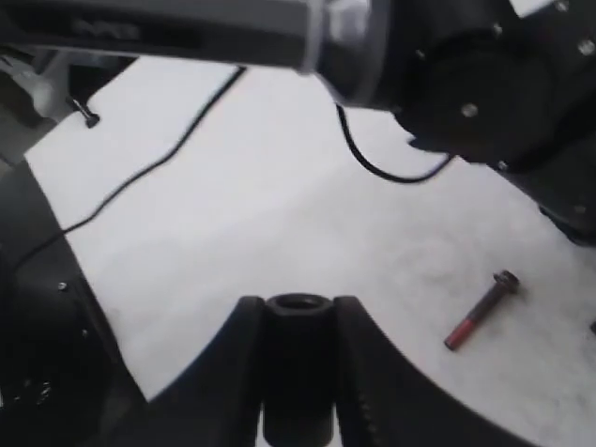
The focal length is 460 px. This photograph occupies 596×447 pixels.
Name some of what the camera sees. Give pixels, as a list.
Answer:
- thin black cable (397, 180)

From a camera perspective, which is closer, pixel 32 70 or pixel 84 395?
pixel 84 395

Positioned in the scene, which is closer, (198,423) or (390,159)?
(198,423)

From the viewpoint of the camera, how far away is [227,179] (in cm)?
52.2

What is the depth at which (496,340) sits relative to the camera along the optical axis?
35.1cm

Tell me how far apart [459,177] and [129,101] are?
18.73 inches

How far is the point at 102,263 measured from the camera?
1.742ft

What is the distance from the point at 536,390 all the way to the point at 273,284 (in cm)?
22.7

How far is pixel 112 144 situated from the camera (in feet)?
2.059

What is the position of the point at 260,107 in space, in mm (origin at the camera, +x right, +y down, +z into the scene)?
(-46, -142, 558)

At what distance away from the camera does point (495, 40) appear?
0.608ft

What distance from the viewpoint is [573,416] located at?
314 mm

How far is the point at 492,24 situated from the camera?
0.184 m

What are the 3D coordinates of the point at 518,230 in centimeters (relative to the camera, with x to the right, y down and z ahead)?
(18.1, 0.6, 38.1)

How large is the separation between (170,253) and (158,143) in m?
0.170

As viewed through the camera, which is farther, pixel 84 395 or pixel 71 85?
pixel 71 85

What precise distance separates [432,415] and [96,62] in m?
1.333

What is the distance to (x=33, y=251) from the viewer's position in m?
0.582
